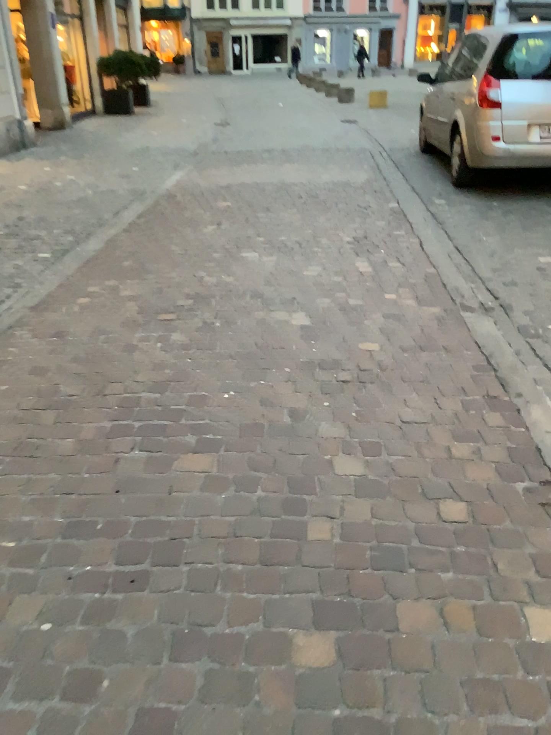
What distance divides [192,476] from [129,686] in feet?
2.61

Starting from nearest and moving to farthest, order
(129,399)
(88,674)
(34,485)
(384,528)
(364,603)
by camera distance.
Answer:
(88,674), (364,603), (384,528), (34,485), (129,399)

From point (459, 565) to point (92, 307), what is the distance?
272 centimetres

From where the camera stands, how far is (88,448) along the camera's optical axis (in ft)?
7.53

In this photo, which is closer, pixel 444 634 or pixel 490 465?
pixel 444 634

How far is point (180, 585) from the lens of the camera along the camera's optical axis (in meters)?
1.66

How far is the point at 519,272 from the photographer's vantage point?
4.14 metres

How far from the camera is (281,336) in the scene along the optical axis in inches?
125

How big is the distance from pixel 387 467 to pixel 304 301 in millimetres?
1646

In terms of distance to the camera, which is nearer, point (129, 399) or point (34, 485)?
point (34, 485)

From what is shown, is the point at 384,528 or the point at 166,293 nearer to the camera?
the point at 384,528

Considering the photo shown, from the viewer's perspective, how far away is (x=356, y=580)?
5.50 feet

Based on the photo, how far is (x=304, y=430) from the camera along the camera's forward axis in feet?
7.75

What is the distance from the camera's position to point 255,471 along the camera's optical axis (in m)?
2.14

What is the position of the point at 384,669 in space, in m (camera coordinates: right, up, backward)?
(0.26, -0.73, -1.42)

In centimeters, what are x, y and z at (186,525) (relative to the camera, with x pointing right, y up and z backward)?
(-27, -52, -189)

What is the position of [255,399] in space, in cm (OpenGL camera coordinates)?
(-8, -17, -259)

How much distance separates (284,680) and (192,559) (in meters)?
0.47

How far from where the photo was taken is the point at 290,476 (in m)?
2.10

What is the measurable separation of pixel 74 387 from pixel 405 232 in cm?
319

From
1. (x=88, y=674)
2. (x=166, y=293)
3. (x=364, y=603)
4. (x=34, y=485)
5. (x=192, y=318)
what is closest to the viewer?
(x=88, y=674)

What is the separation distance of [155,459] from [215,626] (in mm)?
794

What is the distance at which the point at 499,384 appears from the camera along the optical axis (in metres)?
2.71
